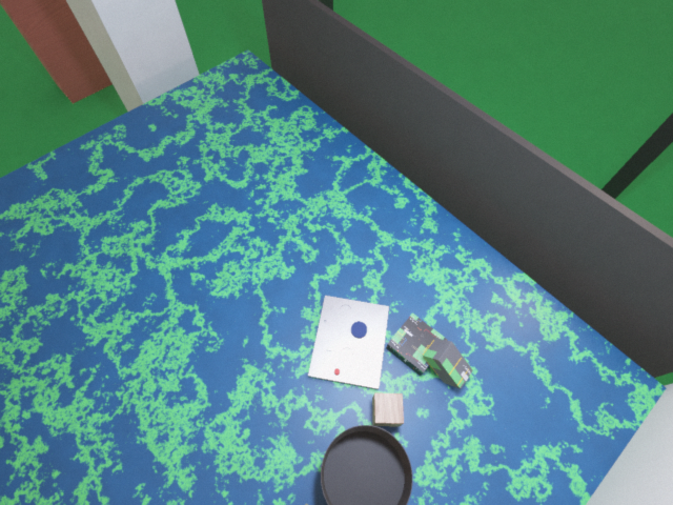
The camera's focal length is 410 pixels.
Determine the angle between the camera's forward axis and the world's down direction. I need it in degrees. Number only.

29

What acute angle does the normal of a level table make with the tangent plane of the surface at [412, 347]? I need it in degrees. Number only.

90

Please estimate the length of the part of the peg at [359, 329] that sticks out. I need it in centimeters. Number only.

0.9

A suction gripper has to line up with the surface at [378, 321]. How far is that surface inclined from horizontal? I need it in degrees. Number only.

0

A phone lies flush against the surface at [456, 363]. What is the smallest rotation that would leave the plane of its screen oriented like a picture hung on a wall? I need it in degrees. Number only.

51

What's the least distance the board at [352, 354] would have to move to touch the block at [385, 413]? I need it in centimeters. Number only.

1.5

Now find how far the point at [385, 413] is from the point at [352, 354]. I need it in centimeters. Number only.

14.4

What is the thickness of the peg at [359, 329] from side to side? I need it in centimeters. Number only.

3.7

